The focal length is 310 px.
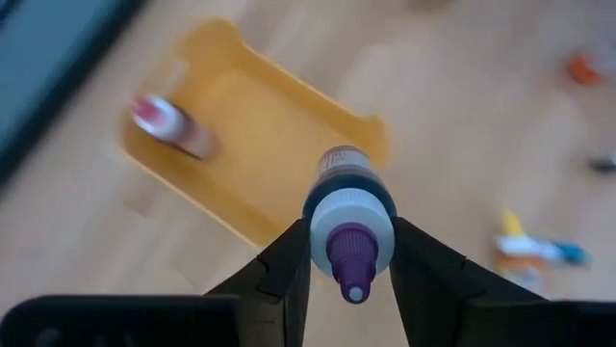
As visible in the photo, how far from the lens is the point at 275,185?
1.073 feet

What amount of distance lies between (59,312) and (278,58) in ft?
1.140

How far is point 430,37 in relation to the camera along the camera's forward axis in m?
0.346

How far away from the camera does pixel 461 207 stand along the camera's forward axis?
0.322 meters

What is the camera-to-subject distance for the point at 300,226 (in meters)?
0.095

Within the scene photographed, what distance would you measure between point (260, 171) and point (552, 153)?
0.310 metres

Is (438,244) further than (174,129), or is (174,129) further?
(174,129)

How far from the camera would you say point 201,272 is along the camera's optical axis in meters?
0.322

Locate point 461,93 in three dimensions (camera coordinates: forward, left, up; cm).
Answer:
(33.7, -16.4, 9.1)

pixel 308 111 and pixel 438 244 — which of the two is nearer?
pixel 438 244

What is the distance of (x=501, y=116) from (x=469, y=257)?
0.509 ft

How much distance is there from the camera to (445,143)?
1.086 feet

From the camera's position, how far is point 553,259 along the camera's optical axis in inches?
11.92

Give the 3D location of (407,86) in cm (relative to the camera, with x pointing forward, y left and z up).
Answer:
(34.0, -10.6, 9.9)

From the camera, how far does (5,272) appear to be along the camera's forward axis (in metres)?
0.327

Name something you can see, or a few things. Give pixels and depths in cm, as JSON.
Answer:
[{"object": "small food coloring bottle", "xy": [348, 206], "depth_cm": 9.9}]

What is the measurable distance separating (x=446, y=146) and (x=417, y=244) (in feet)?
0.917
